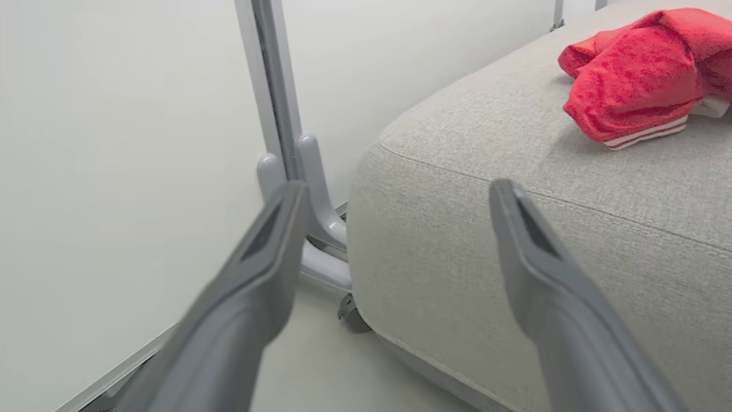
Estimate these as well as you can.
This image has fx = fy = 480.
Is the gap between the camera and the surface at <360, 377> smaller than 1000 mm?
a) Yes
b) No
a)

Quick one: the surface at <525, 270> or the surface at <625, 82>, which is farther out from the camera?
a) the surface at <625, 82>
b) the surface at <525, 270>
a)

What distance is the surface at <205, 249> from the camera at?
a) 1107 mm
b) 675 mm
b)

Depth reading at the surface at <368, 236>?
a) 278 mm
b) 502 mm
c) 154 mm
b)

Is the surface at <586, 230> more distant from the camera than 500 mm?
a) No
b) Yes
a)

